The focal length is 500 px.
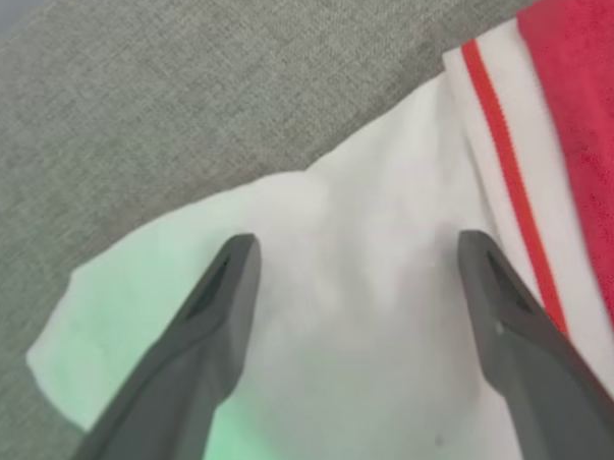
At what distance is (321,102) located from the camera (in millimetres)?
143

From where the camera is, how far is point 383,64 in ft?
0.457

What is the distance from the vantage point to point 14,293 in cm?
14.8

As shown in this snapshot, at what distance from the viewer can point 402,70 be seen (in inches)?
5.53

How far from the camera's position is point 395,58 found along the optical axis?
0.455 ft

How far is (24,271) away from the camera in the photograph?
14.6 cm

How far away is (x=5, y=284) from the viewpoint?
147mm

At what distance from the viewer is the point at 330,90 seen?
141mm
